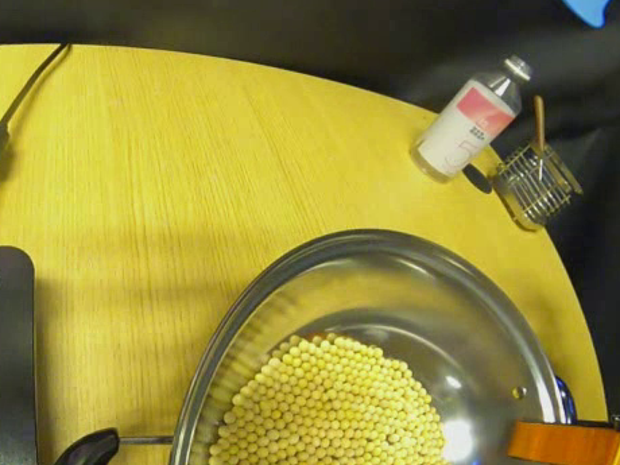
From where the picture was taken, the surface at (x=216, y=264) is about 261mm away.
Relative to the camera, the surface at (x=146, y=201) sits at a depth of 267mm.
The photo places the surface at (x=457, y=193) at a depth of 484mm.
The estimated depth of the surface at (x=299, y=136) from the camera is 395mm.
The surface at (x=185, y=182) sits 293mm from the camera.
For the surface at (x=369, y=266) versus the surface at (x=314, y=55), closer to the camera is the surface at (x=369, y=266).
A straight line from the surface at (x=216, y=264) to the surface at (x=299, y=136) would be 189mm long.
